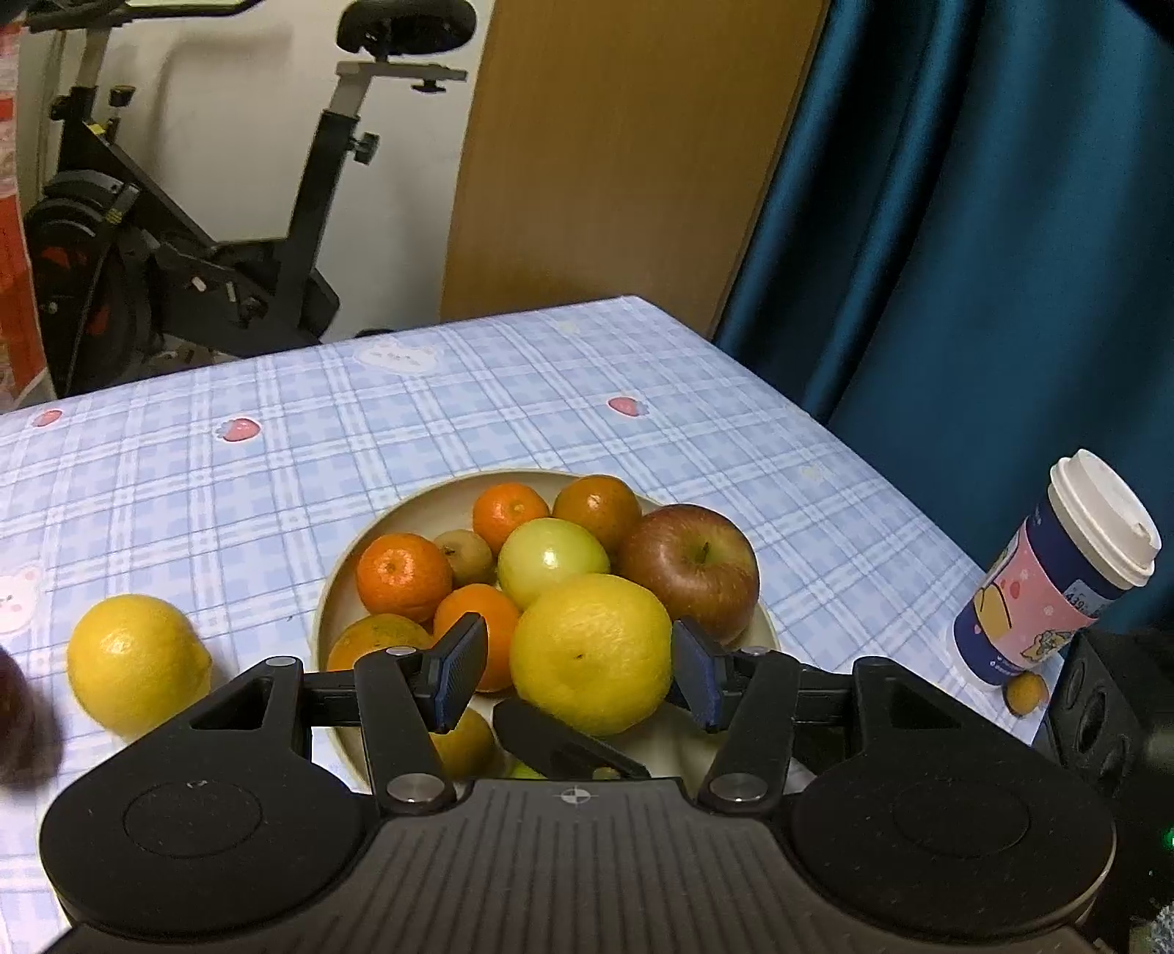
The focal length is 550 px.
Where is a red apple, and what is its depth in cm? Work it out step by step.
Location: (690, 573)
Opposite edges: (641, 519), (752, 615)
Size in the image = √((752 - 641)² + (615 - 519)²) = 147 px
Actual size ≈ 6.1 cm
Depth = focal length · actual size / size in the image = 550 · 6.1 / 147 = 22.8 cm
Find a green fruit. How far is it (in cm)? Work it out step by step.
Location: (551, 562)
Opposite edges: (498, 579), (593, 536)
Size in the image = √((593 - 498)² + (579 - 536)²) = 104 px
Actual size ≈ 4.2 cm
Depth = focal length · actual size / size in the image = 550 · 4.2 / 104 = 22.2 cm
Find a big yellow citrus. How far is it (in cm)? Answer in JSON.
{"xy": [591, 654], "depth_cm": 14.1}
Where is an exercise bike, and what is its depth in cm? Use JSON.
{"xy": [221, 257], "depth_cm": 62.8}
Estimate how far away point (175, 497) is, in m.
0.240
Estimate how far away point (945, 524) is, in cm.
41.2
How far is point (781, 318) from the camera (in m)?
0.585
